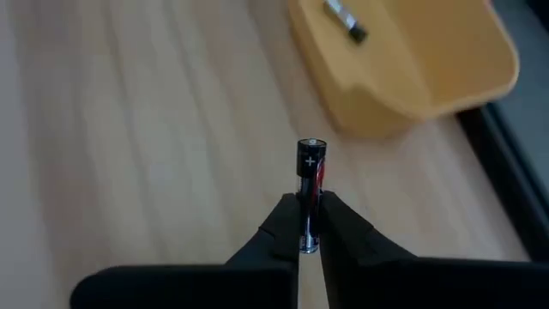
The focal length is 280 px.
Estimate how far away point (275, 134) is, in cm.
17.8
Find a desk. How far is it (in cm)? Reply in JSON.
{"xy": [129, 129], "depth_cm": 16.0}
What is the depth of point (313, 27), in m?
0.166
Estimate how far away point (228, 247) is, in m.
0.153
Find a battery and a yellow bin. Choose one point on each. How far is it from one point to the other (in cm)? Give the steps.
Battery: pixel (309, 188), depth ≈ 9.9 cm
Yellow bin: pixel (429, 69), depth ≈ 20.2 cm
Offset in the image plane ≈ 12.4 cm
Depth offset = 20.2 - 9.9 = 10.3 cm
Total distance = sqrt(offset in the image plane^2 + depth offset^2) = sqrt(12.4^2 + 10.3^2) = 16.1 cm
